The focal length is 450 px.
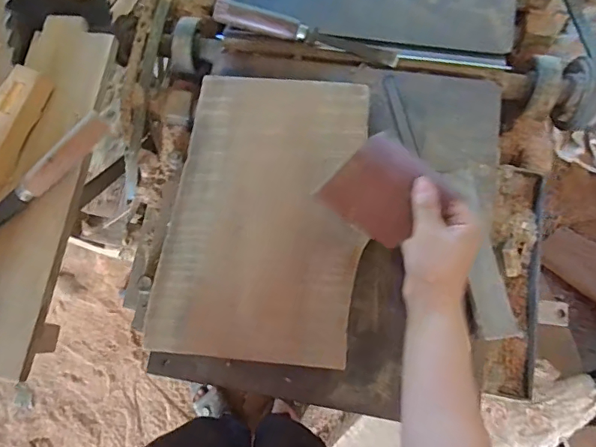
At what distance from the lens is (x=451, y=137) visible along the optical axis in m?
0.609

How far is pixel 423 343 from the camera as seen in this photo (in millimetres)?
383

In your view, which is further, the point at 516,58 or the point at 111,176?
the point at 111,176

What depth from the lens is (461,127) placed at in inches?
24.17

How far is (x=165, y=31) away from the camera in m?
0.674

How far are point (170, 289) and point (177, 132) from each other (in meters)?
0.263

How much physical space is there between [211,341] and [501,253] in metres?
0.371

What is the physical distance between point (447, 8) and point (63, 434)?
4.582ft

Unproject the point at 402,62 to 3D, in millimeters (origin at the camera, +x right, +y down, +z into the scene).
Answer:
(144, -223, 633)

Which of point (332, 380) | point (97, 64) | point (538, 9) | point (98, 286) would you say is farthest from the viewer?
point (98, 286)

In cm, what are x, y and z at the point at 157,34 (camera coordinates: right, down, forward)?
(-21.4, -28.7, 66.7)

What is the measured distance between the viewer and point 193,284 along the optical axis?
1.754 feet

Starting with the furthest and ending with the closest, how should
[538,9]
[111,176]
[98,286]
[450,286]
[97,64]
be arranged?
1. [98,286]
2. [111,176]
3. [538,9]
4. [97,64]
5. [450,286]

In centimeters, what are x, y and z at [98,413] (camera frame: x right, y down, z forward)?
(-57.1, 54.4, 125.0)

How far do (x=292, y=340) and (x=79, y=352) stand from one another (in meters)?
1.001

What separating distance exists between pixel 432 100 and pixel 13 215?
22.16 inches

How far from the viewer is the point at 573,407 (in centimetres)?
81.4

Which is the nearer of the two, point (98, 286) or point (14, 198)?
point (14, 198)

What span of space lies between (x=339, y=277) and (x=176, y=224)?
214 mm

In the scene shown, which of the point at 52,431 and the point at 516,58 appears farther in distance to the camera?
the point at 52,431

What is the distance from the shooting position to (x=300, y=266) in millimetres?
547

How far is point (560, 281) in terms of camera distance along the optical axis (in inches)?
44.07

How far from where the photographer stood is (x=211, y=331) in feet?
1.710
